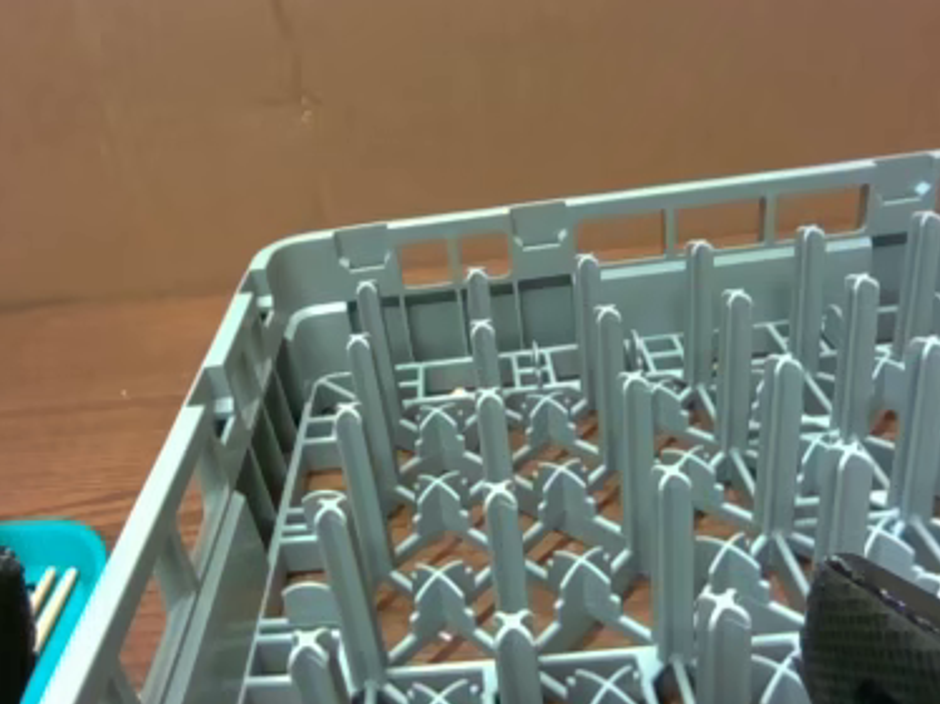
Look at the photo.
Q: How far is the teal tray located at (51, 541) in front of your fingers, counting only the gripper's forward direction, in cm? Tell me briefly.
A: Approximately 22.8 cm.
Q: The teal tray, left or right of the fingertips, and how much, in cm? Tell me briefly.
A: Probably 17.3 cm to the left.
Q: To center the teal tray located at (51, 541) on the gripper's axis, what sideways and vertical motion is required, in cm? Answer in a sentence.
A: Go 17.3 cm to the left and 19.4 cm down.
